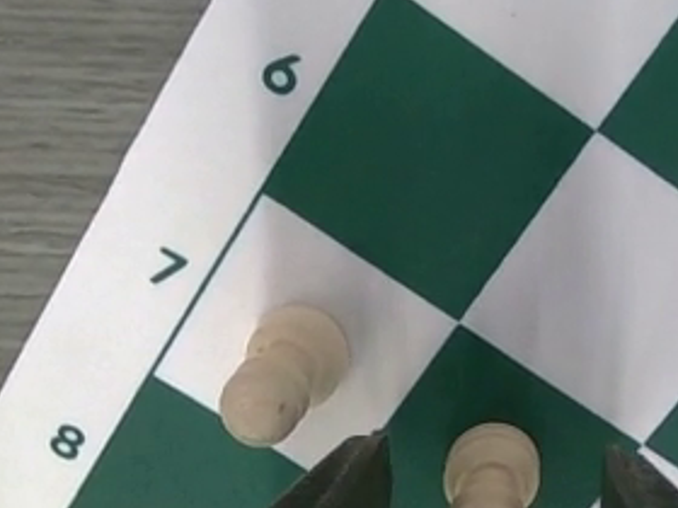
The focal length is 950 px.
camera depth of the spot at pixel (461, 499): 14 centimetres.
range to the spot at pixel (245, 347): 16 centimetres.
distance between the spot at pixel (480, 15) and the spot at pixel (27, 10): 7 centimetres.
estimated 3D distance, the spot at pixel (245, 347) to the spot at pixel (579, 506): 6 centimetres.
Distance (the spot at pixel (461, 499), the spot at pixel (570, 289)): 4 centimetres.
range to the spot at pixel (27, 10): 15 centimetres.
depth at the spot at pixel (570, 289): 15 centimetres.
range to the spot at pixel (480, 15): 14 centimetres.
